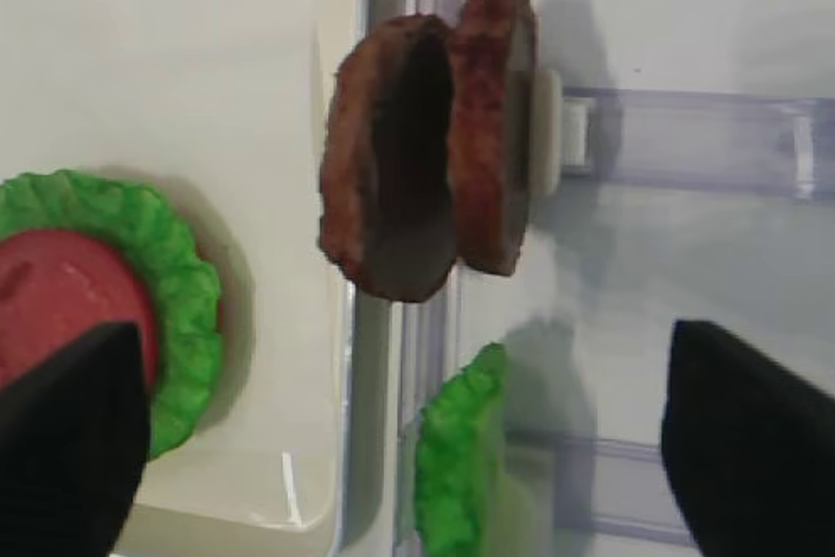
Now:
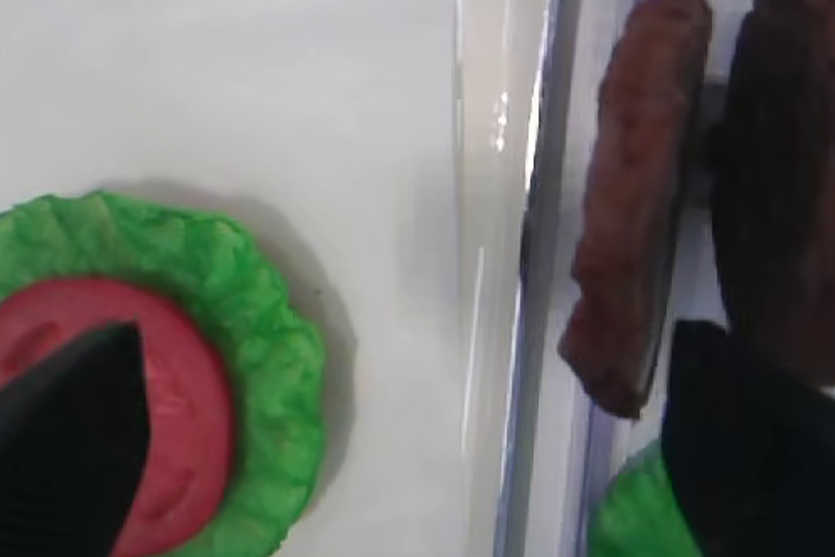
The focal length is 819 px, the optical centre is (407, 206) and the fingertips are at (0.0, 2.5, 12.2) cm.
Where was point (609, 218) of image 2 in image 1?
[333, 147]
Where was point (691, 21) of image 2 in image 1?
[401, 27]
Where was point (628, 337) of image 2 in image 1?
[349, 225]
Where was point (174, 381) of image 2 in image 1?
[110, 305]
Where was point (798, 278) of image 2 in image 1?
[449, 185]
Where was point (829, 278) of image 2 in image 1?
[459, 181]
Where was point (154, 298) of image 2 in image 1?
[96, 243]
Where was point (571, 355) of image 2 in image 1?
[321, 244]
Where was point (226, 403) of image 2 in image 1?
[149, 322]
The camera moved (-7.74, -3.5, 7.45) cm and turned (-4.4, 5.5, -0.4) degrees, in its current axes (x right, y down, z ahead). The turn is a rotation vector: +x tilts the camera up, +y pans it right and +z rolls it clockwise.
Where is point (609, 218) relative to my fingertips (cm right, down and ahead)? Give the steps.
Match in image 1: (333, 147)
Lens distortion: small
Corrected for the turn = (333, 147) rotated by (4.4, -5.5, 0.4) degrees = (252, 81)
Disparity in x = 252 - 609 = -357 px
Pixels from centre = 252 - 407 = -155 px
Depth = (focal length · move right - pixels from centre · move ahead) / disparity = (819 · (-7.74) - (-155) · 7.45) / (-357) = (-6339.06 - (-1154.75)) / (-357) = -5184.31 / (-357) = 14.5 cm
Right of the camera = (x - centre x) · depth / focal length = (609 - 407) · 14.5 / 819 = 3.6 cm
Down from the camera = (y - centre y) · depth / focal length = (218 - 206) · 14.5 / 819 = 0.2 cm
From the fingertips = (right, down, depth) - fingertips = (3.6, 0.2, 14.5) - (0.0, 2.5, 12.2) = (3.6, -2.3, 2.3) cm
Between the fingers? no
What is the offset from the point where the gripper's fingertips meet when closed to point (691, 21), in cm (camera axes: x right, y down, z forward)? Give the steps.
Match in image 1: (401, 27)
Lens distortion: small
Corrected for the turn = (401, 27) rotated by (4.4, -5.5, 0.4) degrees = (323, -42)
Disparity in x = 323 - 691 = -368 px
Pixels from centre = 323 - 407 = -84 px
Depth = (focal length · move right - pixels from centre · move ahead) / disparity = (819 · (-7.74) - (-84) · 7.45) / (-368) = (-6339.06 - (-625.8)) / (-368) = -5713.26 / (-368) = 15.5 cm
Right of the camera = (x - centre x) · depth / focal length = (691 - 407) · 15.5 / 819 = 5.4 cm
Down from the camera = (y - centre y) · depth / focal length = (21 - 206) · 15.5 / 819 = -3.5 cm
From the fingertips = (right, down, depth) - fingertips = (5.4, -3.5, 15.5) - (0.0, 2.5, 12.2) = (5.4, -6.0, 3.3) cm
Between the fingers? no
